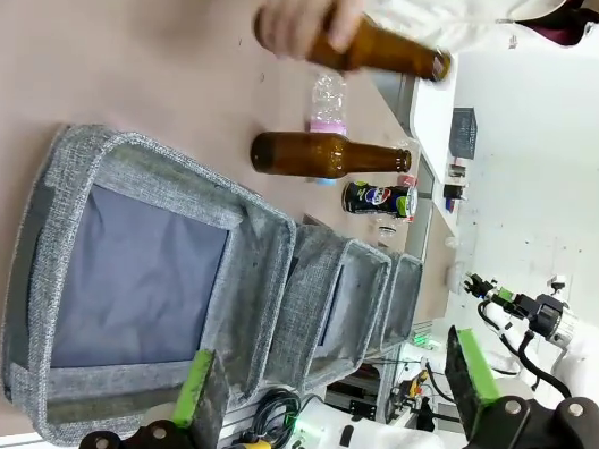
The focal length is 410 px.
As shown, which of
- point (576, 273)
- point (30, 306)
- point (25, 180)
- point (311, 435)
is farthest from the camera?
point (576, 273)

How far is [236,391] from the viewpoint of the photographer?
0.44 metres

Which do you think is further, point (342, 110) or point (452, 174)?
point (452, 174)

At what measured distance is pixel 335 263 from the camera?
1.670 feet

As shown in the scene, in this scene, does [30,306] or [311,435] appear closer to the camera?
[30,306]

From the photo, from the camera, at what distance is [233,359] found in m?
0.47

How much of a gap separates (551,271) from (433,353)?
6.228ft

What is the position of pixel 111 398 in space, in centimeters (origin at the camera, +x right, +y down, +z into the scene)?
(-18.1, 16.2, 33.8)

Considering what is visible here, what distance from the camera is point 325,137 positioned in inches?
18.64

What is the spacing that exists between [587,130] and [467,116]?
5.144 ft

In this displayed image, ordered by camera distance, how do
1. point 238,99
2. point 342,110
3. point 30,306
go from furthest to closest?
point 342,110 → point 238,99 → point 30,306

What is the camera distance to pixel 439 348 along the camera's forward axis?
2.21 m

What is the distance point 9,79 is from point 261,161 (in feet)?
1.06

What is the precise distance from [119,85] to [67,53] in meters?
0.06

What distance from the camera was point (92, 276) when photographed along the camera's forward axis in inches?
12.62

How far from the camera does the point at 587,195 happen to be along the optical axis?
307.6cm

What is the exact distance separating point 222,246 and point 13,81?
11.50 inches

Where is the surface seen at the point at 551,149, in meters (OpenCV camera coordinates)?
(2.309, -0.722, 3.246)

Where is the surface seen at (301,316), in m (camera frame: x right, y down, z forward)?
(0.002, 0.116, 0.508)

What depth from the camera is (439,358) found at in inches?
82.87

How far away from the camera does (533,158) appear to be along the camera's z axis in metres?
3.36

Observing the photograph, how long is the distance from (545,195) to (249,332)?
3661mm

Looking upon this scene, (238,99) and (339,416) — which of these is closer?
(238,99)
